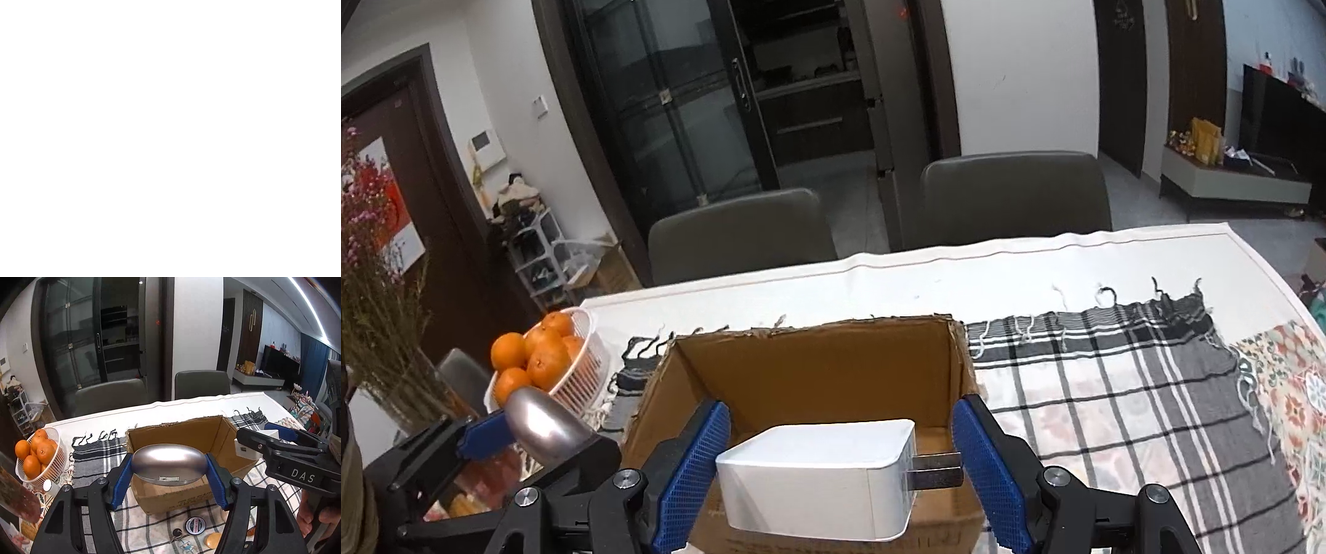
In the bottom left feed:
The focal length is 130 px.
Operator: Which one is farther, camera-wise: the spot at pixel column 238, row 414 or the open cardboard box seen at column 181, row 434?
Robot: the spot at pixel column 238, row 414
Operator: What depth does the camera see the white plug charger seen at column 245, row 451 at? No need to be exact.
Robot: 129 millimeters
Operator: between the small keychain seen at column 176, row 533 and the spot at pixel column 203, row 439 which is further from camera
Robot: the spot at pixel column 203, row 439
